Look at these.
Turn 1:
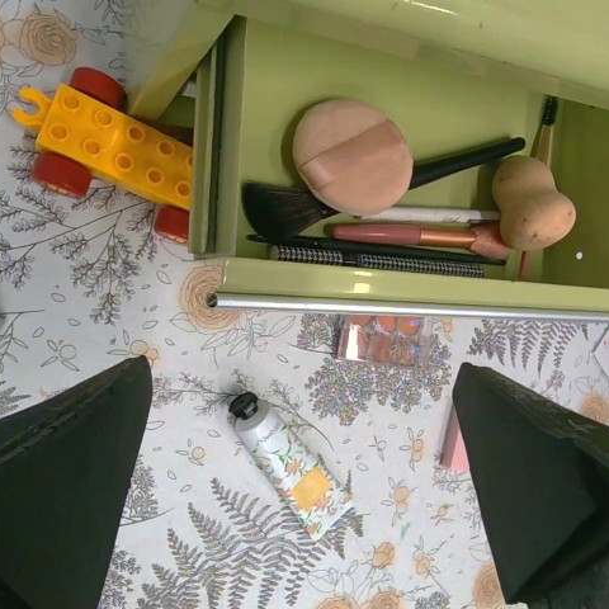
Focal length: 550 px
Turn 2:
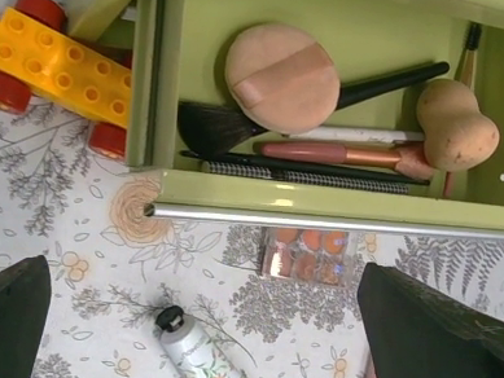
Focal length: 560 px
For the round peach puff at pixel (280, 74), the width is two inches.
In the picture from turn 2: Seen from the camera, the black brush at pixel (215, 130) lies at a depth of ten inches.
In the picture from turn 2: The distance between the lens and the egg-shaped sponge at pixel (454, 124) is twelve inches.
